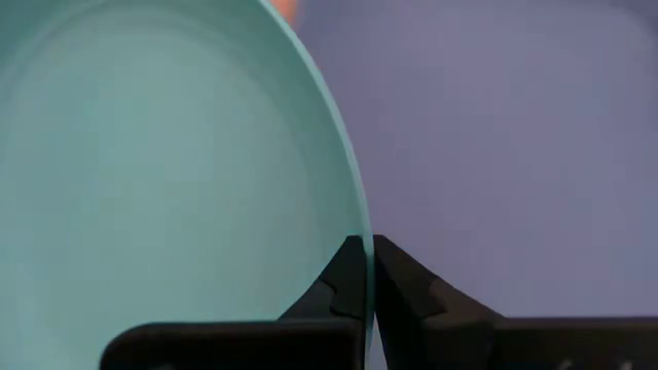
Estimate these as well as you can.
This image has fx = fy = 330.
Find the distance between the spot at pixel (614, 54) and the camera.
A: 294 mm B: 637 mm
A: 294 mm
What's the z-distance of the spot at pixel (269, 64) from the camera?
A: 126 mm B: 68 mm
A: 126 mm
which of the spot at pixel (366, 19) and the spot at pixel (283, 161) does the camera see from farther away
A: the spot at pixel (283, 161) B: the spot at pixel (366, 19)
B: the spot at pixel (366, 19)
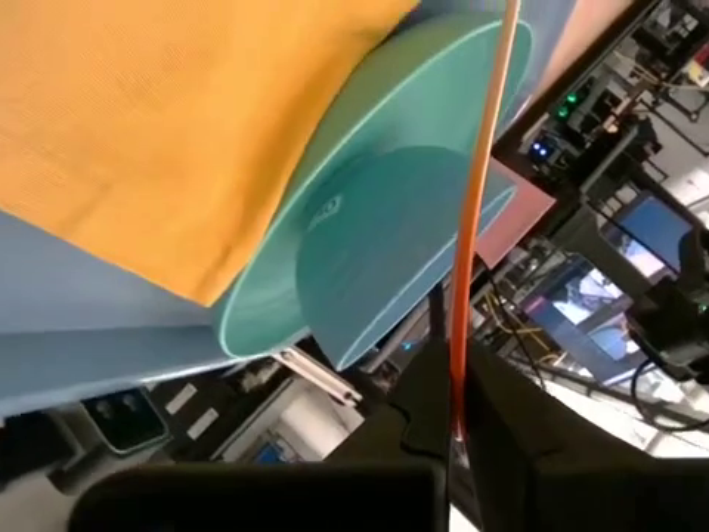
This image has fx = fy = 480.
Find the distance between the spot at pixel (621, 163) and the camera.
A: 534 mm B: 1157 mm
B: 1157 mm
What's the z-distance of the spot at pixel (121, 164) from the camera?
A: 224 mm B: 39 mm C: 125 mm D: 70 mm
C: 125 mm
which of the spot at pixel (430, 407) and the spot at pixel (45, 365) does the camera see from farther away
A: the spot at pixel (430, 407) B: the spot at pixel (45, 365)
B: the spot at pixel (45, 365)
